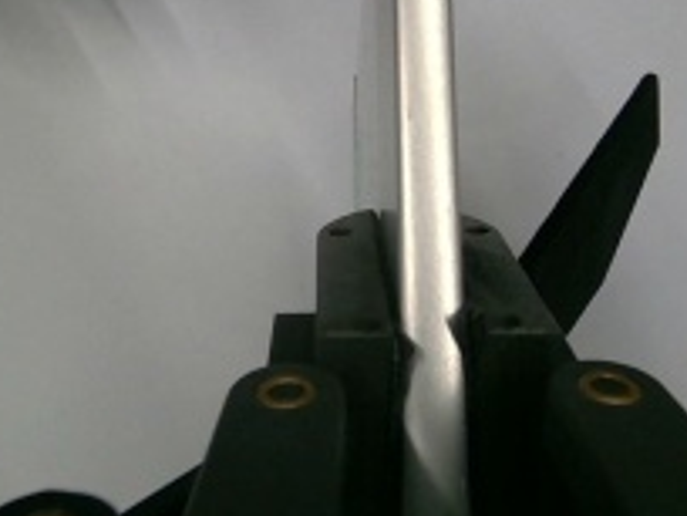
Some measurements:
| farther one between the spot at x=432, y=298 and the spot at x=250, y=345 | The spot at x=250, y=345 |
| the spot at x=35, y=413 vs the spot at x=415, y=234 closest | The spot at x=415, y=234 |
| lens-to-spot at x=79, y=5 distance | 30 cm |
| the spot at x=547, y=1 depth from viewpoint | 30 cm |
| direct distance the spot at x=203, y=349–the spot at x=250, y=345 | 2 cm |
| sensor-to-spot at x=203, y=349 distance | 27 cm |
